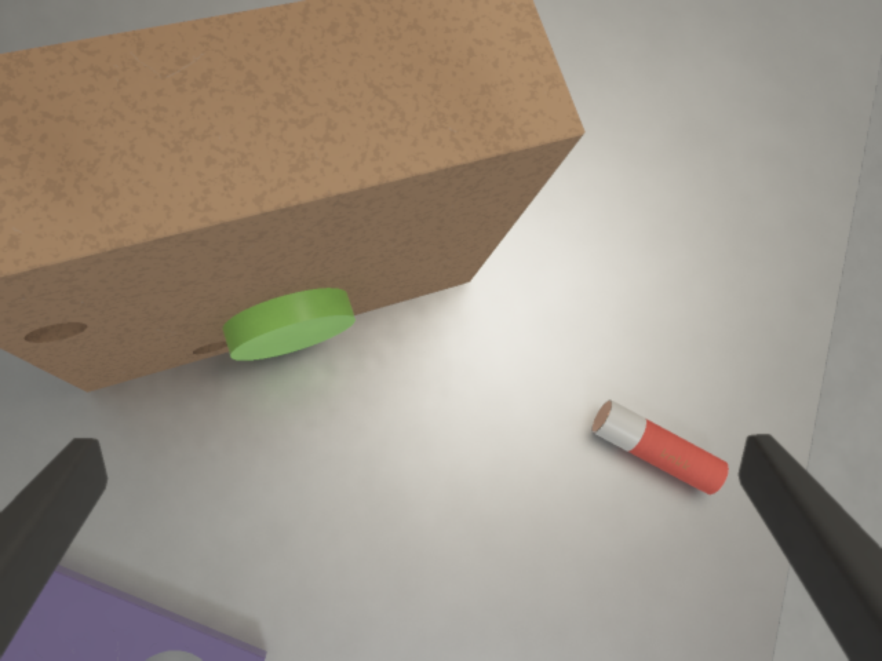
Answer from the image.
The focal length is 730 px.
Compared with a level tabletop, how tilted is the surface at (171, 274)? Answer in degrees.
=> 90
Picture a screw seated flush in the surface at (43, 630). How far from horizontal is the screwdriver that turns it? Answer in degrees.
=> 90
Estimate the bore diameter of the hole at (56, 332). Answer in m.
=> 0.018
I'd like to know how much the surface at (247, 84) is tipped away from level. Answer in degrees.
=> 0
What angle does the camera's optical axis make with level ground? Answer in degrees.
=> 73
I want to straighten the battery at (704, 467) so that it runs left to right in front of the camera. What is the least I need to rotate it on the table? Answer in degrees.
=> 27
